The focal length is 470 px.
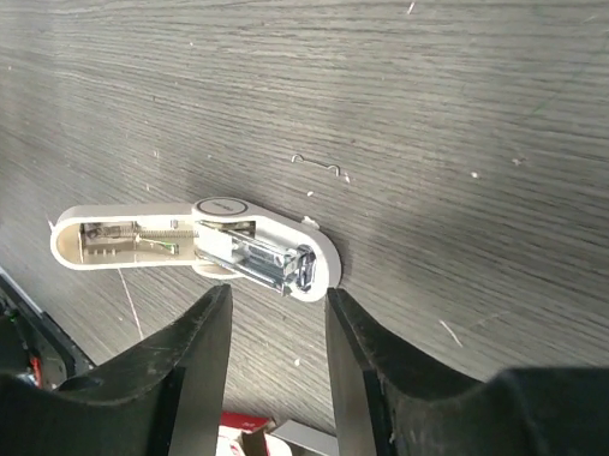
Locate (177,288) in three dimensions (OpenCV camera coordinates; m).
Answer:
(-0.071, 0.034, 0.258)

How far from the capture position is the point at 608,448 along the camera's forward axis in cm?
3.2

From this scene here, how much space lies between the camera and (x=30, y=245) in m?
0.421

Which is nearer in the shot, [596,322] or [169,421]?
[169,421]

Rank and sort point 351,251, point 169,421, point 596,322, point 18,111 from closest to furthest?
point 169,421
point 596,322
point 351,251
point 18,111

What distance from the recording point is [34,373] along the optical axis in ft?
1.484

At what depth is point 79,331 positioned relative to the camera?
1.247 feet

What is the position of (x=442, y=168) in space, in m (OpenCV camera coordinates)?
(0.041, -0.017, 0.141)

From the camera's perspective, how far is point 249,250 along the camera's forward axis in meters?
0.186

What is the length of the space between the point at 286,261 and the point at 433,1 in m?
0.097

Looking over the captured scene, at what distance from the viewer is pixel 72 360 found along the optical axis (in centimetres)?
40.0

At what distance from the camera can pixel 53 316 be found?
1.372 ft

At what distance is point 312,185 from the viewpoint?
6.94 inches

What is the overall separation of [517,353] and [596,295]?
2.8 centimetres

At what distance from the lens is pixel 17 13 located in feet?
1.075

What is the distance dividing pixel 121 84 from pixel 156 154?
4.6cm

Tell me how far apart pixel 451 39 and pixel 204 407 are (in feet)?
0.374

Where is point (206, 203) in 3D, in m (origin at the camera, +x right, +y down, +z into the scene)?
(-0.041, -0.010, 0.195)

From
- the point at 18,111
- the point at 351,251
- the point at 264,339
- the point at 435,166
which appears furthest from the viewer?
the point at 18,111

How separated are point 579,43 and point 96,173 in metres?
0.269

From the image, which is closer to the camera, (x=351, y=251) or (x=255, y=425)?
(x=351, y=251)

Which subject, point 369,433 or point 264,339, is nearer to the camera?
point 369,433

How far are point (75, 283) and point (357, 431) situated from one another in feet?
1.111
